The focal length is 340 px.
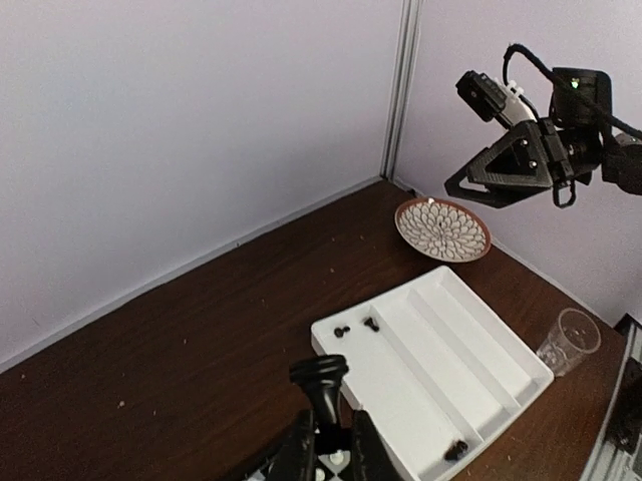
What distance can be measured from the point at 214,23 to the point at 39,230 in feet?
1.311

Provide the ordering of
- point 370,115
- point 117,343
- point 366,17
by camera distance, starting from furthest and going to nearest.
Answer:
point 370,115 > point 366,17 > point 117,343

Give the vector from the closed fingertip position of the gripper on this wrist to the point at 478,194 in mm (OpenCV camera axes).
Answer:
(146, -109, 216)

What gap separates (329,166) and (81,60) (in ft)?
1.788

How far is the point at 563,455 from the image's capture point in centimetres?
34.1

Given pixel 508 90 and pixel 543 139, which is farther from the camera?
pixel 508 90

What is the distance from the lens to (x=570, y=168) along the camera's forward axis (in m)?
0.244

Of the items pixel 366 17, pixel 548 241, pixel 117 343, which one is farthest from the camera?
pixel 548 241

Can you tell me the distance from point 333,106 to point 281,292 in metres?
0.389

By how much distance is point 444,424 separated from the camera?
0.389 metres

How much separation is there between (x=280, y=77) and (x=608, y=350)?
787 mm

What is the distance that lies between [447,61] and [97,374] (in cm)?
88.6

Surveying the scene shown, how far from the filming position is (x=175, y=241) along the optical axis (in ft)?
1.850

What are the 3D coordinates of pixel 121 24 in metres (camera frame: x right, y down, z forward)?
(-0.270, -0.295, 0.313)

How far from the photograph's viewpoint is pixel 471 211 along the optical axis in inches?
27.77

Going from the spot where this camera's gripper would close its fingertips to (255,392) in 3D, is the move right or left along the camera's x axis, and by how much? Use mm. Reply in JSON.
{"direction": "left", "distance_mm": 101}

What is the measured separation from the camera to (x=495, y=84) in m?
0.284

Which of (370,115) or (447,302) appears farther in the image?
(370,115)

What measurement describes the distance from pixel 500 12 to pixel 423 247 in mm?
505

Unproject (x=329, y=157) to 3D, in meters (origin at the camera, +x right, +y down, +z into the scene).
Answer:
(0.000, -0.207, 0.730)

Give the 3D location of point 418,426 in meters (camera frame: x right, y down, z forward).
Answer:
(0.115, 0.227, 0.388)

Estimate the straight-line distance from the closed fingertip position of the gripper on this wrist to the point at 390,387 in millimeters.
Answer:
372

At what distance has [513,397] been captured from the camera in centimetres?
38.7

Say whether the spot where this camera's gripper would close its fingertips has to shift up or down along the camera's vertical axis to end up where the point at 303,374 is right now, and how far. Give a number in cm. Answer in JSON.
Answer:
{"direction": "up", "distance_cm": 1.8}

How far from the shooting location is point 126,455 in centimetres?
32.5

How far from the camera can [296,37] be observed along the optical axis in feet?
1.660

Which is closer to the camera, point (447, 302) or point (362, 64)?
point (447, 302)
